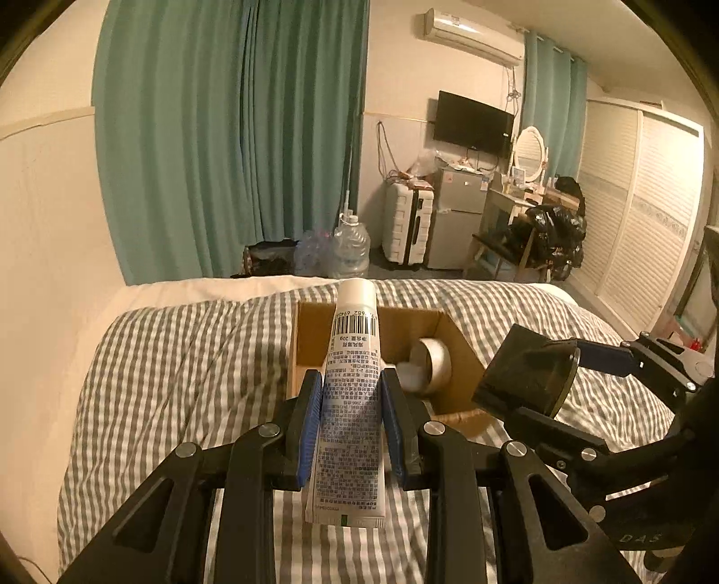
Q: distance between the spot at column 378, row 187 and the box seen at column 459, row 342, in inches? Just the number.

77.1

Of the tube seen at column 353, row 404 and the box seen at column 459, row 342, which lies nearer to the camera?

tube

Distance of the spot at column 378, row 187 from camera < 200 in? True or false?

True.

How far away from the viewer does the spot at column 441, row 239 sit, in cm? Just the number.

188.1

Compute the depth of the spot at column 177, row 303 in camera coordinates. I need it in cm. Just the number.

59.9

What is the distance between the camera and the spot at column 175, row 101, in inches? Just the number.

29.7

